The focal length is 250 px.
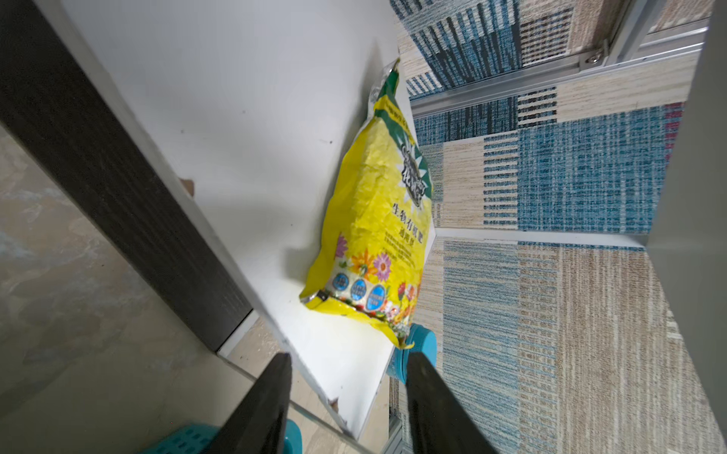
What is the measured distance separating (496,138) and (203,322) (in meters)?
0.601

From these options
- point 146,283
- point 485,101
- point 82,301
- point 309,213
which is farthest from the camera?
point 485,101

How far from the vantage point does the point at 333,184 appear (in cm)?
13.5

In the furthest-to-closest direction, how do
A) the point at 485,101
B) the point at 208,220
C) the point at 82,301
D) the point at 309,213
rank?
1. the point at 485,101
2. the point at 82,301
3. the point at 309,213
4. the point at 208,220

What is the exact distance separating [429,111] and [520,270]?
38.0 cm

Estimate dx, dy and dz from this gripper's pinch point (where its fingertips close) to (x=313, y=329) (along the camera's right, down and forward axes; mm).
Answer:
(-18, -2, 27)

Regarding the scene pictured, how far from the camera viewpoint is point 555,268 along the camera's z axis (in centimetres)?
47.7

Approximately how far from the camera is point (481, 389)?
539 millimetres

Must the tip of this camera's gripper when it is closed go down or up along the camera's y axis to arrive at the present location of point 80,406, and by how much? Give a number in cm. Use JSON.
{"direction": "down", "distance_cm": 7.4}

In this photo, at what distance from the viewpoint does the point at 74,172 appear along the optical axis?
171 millimetres

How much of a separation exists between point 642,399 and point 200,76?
681 mm

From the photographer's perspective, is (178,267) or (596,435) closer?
(178,267)

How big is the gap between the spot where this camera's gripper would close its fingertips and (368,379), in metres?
0.085

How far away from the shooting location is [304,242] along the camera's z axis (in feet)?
0.384

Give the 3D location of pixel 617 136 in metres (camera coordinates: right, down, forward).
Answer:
(0.458, -0.136, 0.437)

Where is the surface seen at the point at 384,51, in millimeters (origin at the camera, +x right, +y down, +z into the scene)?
(24, -116, 185)

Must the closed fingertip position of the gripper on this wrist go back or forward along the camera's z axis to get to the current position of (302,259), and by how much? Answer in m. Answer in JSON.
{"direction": "forward", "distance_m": 0.020}

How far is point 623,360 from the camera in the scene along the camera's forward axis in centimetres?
41.9

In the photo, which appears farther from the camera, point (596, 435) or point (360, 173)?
point (596, 435)

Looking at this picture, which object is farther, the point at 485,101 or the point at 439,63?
the point at 485,101

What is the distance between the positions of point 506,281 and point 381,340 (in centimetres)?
45.4

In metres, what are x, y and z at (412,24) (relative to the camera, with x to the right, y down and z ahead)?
(0.093, -0.278, 0.384)

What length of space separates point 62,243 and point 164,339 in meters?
0.101

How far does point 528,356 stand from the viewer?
0.494 m

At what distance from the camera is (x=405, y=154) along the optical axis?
159 millimetres

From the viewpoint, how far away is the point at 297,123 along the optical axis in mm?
114

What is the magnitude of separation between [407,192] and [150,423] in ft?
0.909
